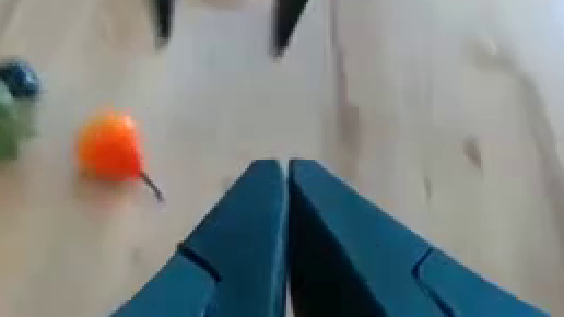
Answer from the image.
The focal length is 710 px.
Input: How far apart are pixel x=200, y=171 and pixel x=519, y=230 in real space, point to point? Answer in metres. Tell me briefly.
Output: The real-world distance between pixel x=200, y=171 and pixel x=519, y=230 is approximately 0.156 metres.
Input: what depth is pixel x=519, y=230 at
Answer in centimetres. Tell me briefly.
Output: Looking through the camera, pixel x=519, y=230 is about 35.6 centimetres away.
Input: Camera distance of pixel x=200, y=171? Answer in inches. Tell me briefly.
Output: The distance from the camera to pixel x=200, y=171 is 13.5 inches.
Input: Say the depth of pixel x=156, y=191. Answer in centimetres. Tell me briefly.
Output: Relative to the camera, pixel x=156, y=191 sits at a depth of 32.8 centimetres.
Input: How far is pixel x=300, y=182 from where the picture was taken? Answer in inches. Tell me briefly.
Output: Relative to the camera, pixel x=300, y=182 sits at a depth of 3.8 inches.
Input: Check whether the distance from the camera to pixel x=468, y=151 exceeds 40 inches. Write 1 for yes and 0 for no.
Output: 0
